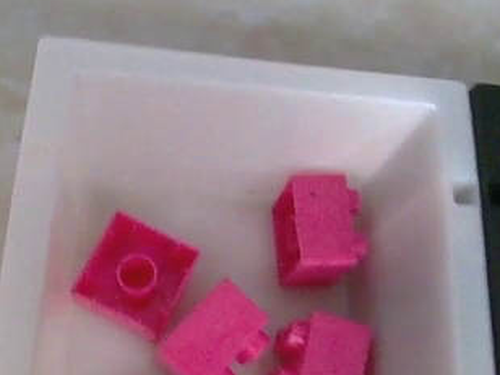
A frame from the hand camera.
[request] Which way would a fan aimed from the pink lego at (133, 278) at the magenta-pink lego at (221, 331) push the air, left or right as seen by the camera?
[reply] Right.
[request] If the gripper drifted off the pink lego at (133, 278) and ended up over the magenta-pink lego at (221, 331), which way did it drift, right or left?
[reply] Right.
